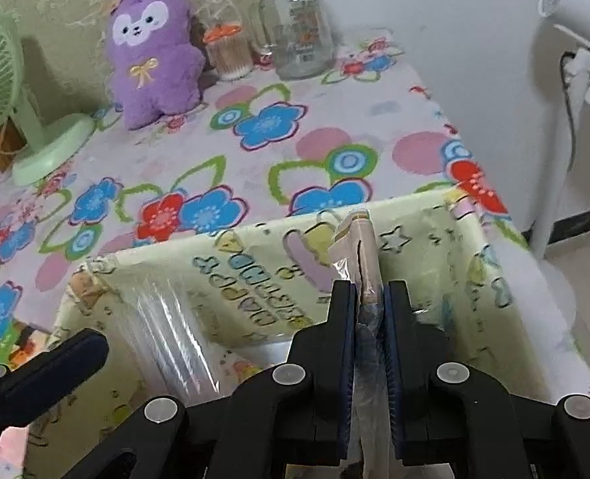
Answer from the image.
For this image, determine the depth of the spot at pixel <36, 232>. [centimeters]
43.2 cm.
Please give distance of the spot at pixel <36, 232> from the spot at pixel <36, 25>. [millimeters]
382 mm.
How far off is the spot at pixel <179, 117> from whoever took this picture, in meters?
0.517 m.
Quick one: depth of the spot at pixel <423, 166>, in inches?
12.7 in.
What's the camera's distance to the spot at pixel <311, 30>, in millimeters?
447 mm.
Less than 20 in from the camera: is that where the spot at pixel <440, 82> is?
No.
